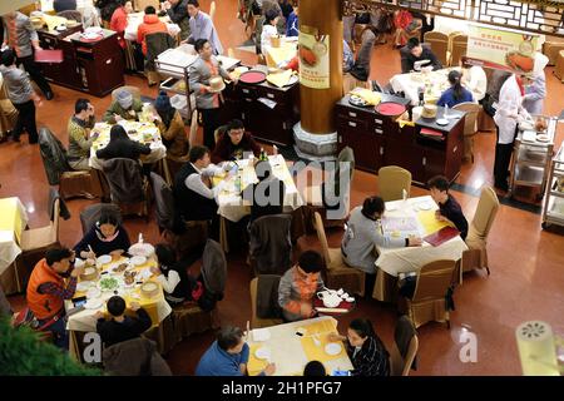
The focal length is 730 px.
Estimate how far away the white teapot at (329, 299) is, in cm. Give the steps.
Opposite edges: (318, 298), (341, 298)
Real size ≈ 21.1 cm
Apparent size = 341 - 318 = 23 px
Distance = focal length * real size / apparent size = 730 * 21.1 / 23 = 669.7 cm
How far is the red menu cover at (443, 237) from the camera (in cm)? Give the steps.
Opposite edges: (428, 243), (456, 228)
Real size ≈ 31.9 cm
Apparent size = sqrt((456 - 428)^2 + (243 - 228)^2) = 32 px
Distance = focal length * real size / apparent size = 730 * 31.9 / 32 = 727.7 cm
